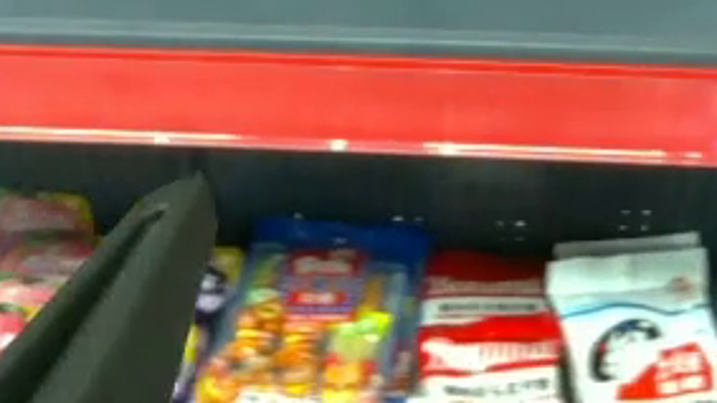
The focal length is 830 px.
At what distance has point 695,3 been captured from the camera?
362 mm

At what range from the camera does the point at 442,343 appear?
27.51 inches

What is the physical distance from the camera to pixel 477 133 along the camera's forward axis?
0.35m

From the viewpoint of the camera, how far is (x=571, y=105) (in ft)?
1.11

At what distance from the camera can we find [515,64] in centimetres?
34.2

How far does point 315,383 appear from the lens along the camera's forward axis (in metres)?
0.69

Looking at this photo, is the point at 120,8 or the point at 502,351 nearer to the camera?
the point at 120,8

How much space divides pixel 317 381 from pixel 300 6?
38.6 centimetres

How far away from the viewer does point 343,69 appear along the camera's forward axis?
0.35 metres

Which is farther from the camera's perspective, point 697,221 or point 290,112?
point 697,221

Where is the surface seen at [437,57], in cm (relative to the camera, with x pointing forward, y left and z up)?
(35.2, -3.4, 6.0)

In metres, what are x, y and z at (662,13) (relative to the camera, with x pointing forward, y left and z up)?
(0.356, -0.135, 0.083)

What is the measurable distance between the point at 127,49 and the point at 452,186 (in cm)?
44.9

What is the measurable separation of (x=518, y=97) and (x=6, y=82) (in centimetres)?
22.1

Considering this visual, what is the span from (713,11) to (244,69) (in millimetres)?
205

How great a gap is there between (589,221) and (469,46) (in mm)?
475

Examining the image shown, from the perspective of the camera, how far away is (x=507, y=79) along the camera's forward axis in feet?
1.12

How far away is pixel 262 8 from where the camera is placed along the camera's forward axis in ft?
1.28

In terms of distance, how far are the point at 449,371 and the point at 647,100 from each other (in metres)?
0.39

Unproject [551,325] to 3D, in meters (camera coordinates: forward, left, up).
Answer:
(0.694, -0.166, -0.107)
